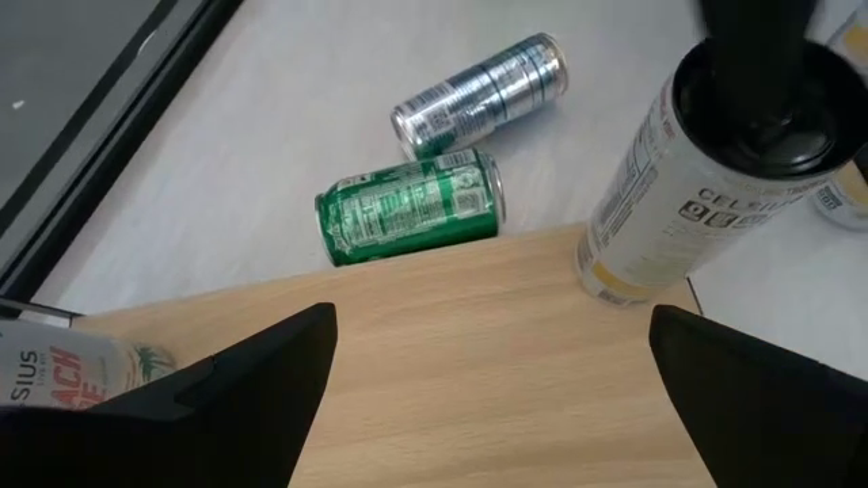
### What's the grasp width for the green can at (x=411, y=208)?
0.060 m

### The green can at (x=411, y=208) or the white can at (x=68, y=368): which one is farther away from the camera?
the green can

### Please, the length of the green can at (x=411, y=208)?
0.122 m

